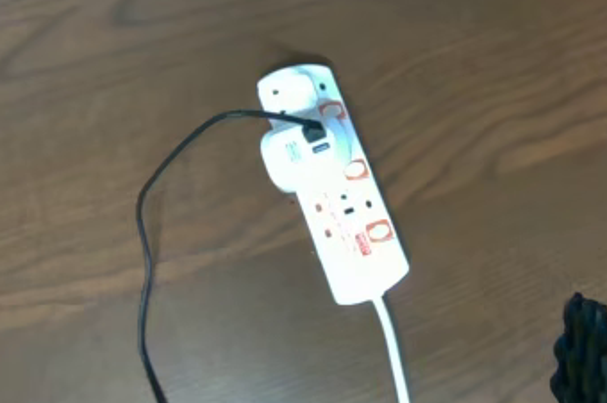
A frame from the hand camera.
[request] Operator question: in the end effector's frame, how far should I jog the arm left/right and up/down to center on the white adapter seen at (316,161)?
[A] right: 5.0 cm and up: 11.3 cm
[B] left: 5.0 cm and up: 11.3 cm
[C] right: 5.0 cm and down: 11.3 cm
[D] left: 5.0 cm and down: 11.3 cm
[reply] [C] right: 5.0 cm and down: 11.3 cm
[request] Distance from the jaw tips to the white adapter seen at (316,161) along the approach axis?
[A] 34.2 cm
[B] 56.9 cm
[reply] [A] 34.2 cm
